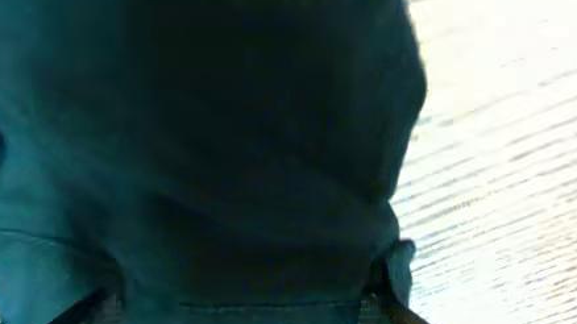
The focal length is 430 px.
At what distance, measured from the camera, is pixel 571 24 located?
115mm

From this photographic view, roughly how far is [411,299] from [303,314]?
1.36 inches

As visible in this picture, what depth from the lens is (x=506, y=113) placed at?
120 mm

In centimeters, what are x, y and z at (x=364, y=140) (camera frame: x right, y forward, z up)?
(1.9, 11.5, 0.6)

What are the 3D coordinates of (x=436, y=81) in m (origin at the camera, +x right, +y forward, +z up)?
(0.038, 0.115, 0.021)

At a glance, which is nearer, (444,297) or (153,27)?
(153,27)

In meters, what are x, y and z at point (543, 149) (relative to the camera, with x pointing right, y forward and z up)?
(0.070, 0.126, 0.003)

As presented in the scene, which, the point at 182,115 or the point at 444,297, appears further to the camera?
the point at 444,297

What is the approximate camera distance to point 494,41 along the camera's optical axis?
114 mm

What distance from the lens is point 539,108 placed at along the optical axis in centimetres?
12.1

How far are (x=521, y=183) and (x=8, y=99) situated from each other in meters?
0.139

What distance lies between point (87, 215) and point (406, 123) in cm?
8.9

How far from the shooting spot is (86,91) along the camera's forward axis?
98 mm

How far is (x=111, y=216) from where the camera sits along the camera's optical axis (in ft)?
0.364

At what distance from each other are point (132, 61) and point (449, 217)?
0.097 metres

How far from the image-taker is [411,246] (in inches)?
5.11

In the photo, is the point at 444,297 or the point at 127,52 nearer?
the point at 127,52

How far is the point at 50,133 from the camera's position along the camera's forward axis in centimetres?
10.0

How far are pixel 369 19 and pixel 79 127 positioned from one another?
7.5cm

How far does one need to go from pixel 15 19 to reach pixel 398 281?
0.122 metres

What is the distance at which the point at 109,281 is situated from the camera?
11.6cm
